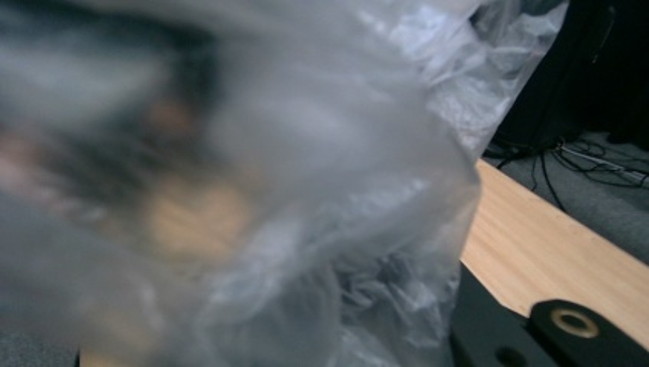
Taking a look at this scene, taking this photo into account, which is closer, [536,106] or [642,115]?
[536,106]

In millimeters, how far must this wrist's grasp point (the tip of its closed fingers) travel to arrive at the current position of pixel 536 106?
1626

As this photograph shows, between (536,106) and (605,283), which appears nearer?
(605,283)

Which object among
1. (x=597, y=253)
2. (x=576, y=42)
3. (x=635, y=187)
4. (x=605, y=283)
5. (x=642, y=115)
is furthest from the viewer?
(x=642, y=115)

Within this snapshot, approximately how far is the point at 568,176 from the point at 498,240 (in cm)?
149.9

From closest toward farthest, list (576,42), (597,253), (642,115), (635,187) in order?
(597,253)
(576,42)
(635,187)
(642,115)

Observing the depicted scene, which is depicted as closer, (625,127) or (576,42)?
(576,42)

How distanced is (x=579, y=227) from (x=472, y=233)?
15.4 centimetres

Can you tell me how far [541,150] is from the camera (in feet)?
5.346

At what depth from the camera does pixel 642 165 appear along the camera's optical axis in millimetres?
1635

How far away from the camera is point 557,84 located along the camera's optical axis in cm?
133.5

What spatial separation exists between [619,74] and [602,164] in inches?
16.95

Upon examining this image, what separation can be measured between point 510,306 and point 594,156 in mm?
1811

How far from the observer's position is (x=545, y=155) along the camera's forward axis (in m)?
1.704

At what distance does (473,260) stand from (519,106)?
51.91 inches

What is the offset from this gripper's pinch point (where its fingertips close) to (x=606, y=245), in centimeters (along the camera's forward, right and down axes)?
(31.7, 35.9, 7.5)

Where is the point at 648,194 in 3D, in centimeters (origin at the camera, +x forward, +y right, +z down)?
(149.4, 146.4, 5.3)

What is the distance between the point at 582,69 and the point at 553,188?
521 millimetres

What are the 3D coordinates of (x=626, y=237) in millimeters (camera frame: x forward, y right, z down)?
(1304, 1195, 216)

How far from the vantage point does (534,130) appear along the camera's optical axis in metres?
1.492

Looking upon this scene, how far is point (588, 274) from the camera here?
393mm

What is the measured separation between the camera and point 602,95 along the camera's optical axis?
1.623m

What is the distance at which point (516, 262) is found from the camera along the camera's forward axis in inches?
15.93

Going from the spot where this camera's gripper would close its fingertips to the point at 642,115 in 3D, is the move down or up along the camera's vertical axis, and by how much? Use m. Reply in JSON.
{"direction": "up", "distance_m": 0.352}

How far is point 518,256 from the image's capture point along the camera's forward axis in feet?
1.350

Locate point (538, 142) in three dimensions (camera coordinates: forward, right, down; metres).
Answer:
(1.552, 1.005, -0.189)
